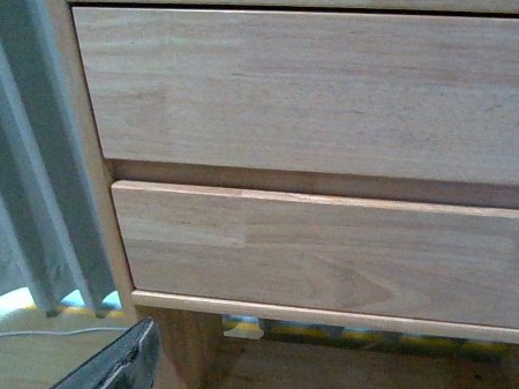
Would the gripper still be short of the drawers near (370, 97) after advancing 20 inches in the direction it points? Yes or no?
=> no
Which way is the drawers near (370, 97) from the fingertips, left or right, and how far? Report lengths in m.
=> Measured sideways from the fingers, the position of the drawers near (370, 97) is 0.047 metres right.
